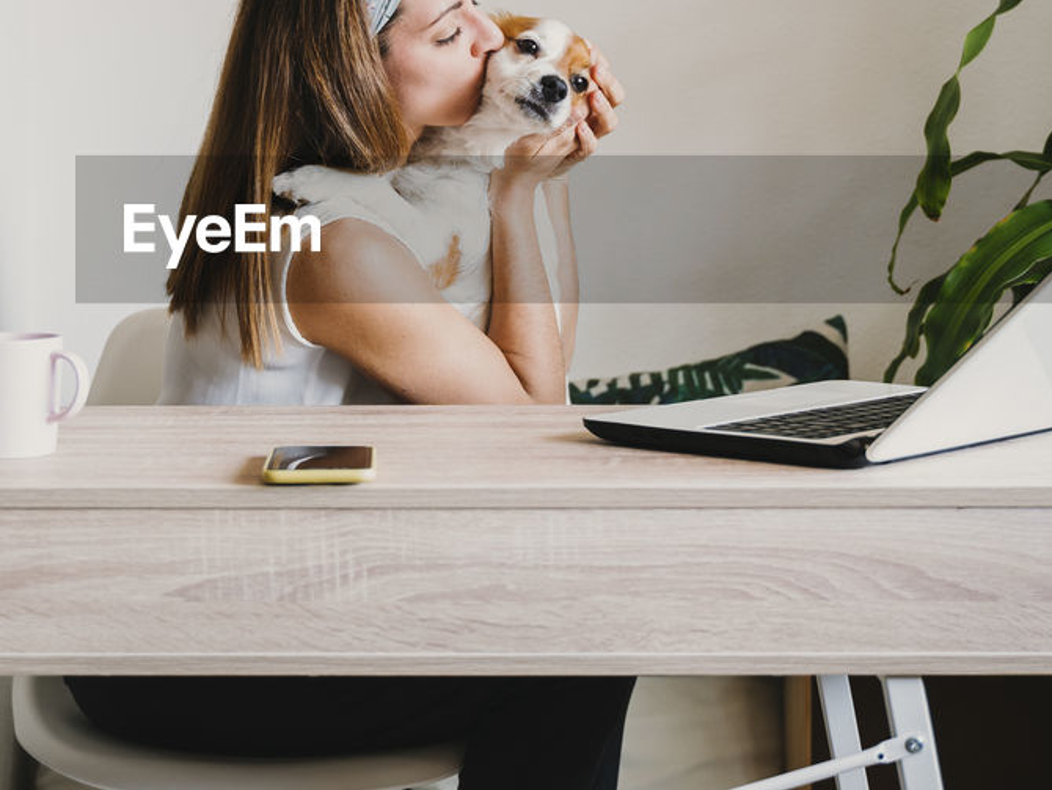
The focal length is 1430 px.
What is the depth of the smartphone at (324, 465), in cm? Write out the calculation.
Opposite edges: (263, 465), (373, 464)
Physical span parallel to the image plane ≈ 7.0 cm
Span in the image = √((373 − 263)² + (465 − 464)²) = 110 px
Depth = focal length × physical span / span in the image = 1430 × 7.0 / 110 = 91.0 cm
